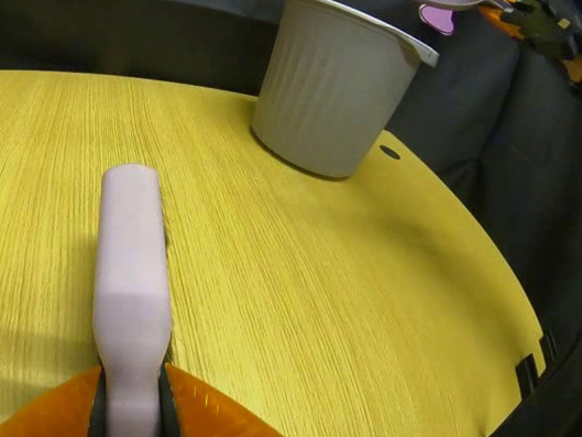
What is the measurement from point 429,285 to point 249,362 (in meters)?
0.276

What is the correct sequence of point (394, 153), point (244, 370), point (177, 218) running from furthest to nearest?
point (394, 153)
point (177, 218)
point (244, 370)

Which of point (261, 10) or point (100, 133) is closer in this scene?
point (100, 133)

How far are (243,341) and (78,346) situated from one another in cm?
11.3

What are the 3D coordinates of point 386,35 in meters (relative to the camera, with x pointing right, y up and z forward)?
(0.136, 0.228, 0.352)

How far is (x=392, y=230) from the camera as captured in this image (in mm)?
465

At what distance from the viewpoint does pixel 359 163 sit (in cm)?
50.4

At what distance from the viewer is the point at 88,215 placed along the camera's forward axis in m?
0.250

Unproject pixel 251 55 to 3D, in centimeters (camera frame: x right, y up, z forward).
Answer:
(-4.8, 35.4, 62.0)

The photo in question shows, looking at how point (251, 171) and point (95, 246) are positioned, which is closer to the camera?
point (95, 246)

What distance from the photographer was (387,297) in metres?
0.352

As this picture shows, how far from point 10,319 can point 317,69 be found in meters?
0.415

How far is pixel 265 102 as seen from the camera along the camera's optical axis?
46.6 cm

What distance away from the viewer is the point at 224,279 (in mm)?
270

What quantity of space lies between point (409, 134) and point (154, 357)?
37.38 inches

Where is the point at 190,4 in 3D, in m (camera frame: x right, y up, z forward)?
(-0.131, 0.436, 0.511)

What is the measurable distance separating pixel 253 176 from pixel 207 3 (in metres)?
0.403

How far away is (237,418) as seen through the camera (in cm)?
10.3

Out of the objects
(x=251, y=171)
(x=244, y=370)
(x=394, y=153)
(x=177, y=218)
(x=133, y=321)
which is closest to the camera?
(x=133, y=321)

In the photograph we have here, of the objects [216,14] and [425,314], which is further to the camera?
[216,14]

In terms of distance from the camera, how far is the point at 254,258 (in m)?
0.304

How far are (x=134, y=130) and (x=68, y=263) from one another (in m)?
0.243

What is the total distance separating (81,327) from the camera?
178 millimetres
